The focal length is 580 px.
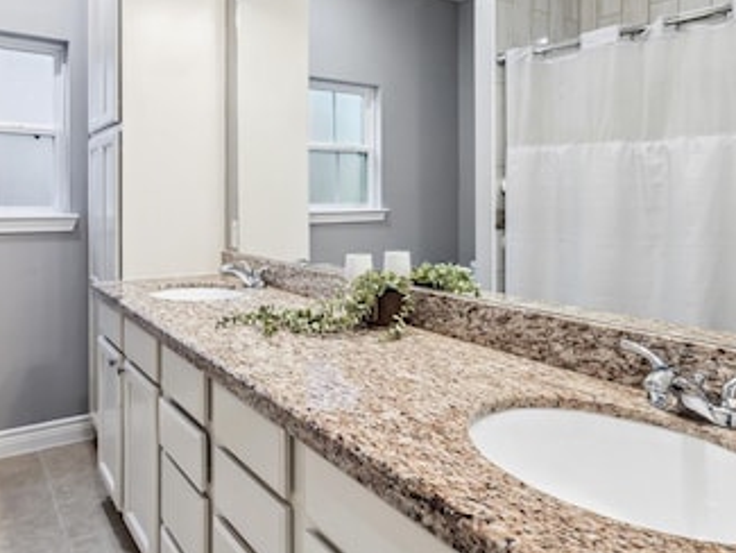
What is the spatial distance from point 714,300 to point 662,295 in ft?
0.28

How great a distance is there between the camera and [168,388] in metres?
1.51

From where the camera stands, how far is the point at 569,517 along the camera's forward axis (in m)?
0.65

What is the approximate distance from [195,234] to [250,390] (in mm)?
1627

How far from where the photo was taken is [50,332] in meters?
2.78

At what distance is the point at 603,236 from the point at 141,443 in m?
1.39

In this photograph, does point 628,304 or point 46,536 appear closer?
point 628,304

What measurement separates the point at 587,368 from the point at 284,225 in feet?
4.41

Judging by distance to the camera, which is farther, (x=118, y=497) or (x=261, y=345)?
(x=118, y=497)

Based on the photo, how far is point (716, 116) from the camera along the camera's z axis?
97cm

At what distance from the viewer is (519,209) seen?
52.3 inches

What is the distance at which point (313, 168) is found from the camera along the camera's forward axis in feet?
6.61

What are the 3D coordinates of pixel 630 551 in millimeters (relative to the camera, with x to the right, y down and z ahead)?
(242, 249, 594)

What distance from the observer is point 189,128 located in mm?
2442

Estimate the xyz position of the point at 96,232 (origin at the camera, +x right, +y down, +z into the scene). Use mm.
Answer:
(-1251, -216, 2614)

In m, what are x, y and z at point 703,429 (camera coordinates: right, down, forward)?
(0.47, 0.21, 0.89)

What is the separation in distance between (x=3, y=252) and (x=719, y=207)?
278 centimetres

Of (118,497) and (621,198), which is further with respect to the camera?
(118,497)

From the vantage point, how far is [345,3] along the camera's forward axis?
1.81m

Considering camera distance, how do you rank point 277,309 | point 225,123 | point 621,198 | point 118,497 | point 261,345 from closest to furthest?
point 621,198 → point 261,345 → point 277,309 → point 118,497 → point 225,123

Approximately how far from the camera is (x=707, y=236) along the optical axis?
3.34 ft

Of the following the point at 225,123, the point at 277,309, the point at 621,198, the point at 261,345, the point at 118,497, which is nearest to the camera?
the point at 621,198

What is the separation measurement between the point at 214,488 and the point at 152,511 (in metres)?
0.51
